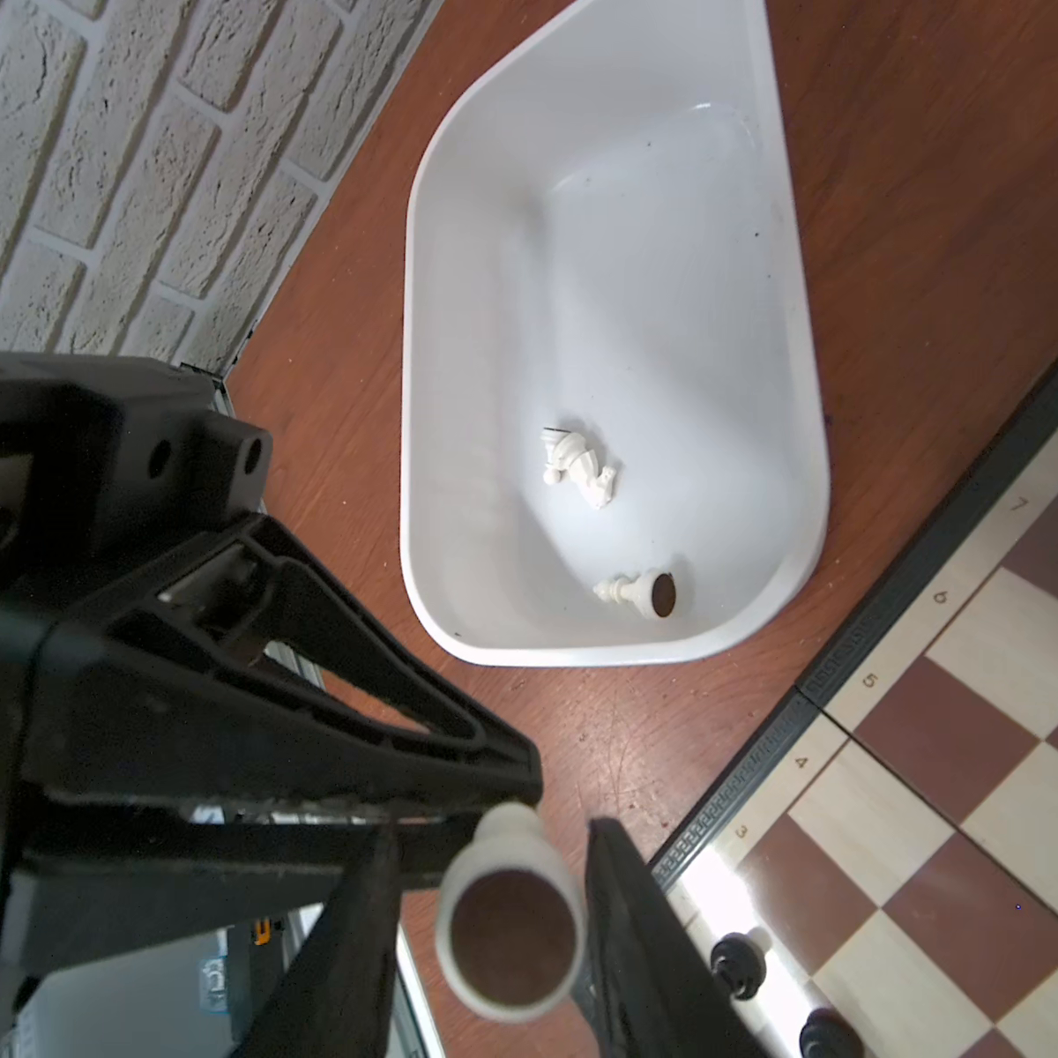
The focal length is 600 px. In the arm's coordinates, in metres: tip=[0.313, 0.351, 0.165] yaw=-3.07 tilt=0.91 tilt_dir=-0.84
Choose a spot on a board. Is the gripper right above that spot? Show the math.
Board: pixel (1024, 850)
Where the gripper would land: (743, 741)
Error right in the image: about 0.071 m
Error up in the image: about -0.019 m
Image right, in the arm's axes = (cos(yaw), sin(yaw)) = (cos(-3.07), sin(-3.07)) = (-0.997, -0.072)
Image up, in the arm's axes = (-sin(yaw), cos(yaw)) = (0.072, -0.997)
Move = error right * image right + error up * image up = 0.071 * (-0.997, -0.072) + (-0.019) * (0.072, -0.997) = (-0.072, 0.014) m
Target = tip + move = (0.313, 0.351) + (-0.072, 0.014) = (0.241, 0.365) m
Length of the move = sqrt((-0.072)^2 + 0.014^2) = 0.073 m
Lined up (within 0.02 m)? 0.073 >= 0.02, so no
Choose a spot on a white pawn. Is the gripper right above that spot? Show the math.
White pawn: pixel (647, 589)
Where the gripper would land: (743, 741)
Error right in the image: about -0.034 m
Error up in the image: about 0.053 m
Image right, in the arm's axes = (cos(yaw), sin(yaw)) = (cos(-3.07), sin(-3.07)) = (-0.997, -0.072)
Image up, in the arm's axes = (-sin(yaw), cos(yaw)) = (0.072, -0.997)
Move = error right * image right + error up * image up = -0.034 * (-0.997, -0.072) + 0.053 * (0.072, -0.997) = (0.038, -0.050) m
Target = tip + move = (0.313, 0.351) + (0.038, -0.050) = (0.351, 0.301) m
Length of the move = sqrt(0.038^2 + (-0.050)^2) = 0.063 m
Lined up (within 0.02 m)? 0.063 >= 0.02, so no
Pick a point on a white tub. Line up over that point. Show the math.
White tub: pixel (607, 306)
Where the gripper would land: (743, 741)
Error right in the image: about -0.052 m
Error up in the image: about 0.182 m
Image right, in the arm's axes = (cos(yaw), sin(yaw)) = (cos(-3.07), sin(-3.07)) = (-0.997, -0.072)
Image up, in the arm's axes = (-sin(yaw), cos(yaw)) = (0.072, -0.997)
Move = error right * image right + error up * image up = -0.052 * (-0.997, -0.072) + 0.182 * (0.072, -0.997) = (0.065, -0.178) m
Target = tip + move = (0.313, 0.351) + (0.065, -0.178) = (0.378, 0.173) m
Length of the move = sqrt(0.065^2 + (-0.178)^2) = 0.189 m
Already lined up (within 0.02 m)? 0.189 >= 0.02, so no
